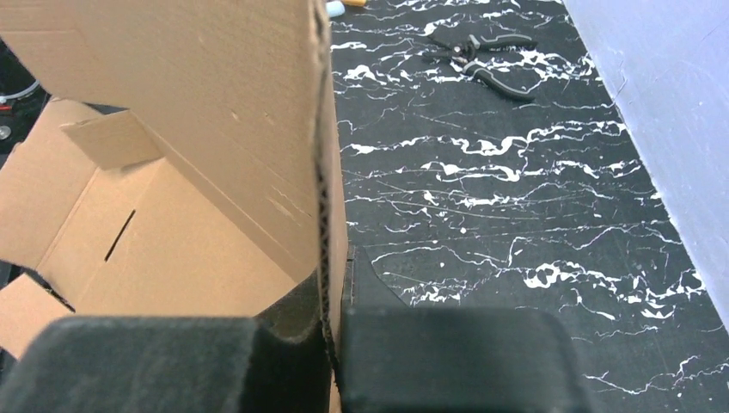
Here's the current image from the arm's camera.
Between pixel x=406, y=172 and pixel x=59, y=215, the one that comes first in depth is pixel x=59, y=215.
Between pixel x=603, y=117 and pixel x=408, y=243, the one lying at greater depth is pixel x=603, y=117.
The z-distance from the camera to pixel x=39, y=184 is 32 cm.
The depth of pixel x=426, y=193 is 44 cm.
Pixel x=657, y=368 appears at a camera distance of 37 cm.
